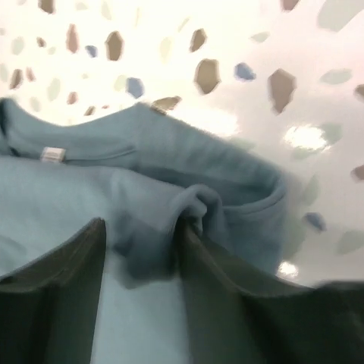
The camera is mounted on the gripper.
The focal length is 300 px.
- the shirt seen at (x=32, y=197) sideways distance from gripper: left: 0.070 m
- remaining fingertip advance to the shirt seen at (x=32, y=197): 0.035 m
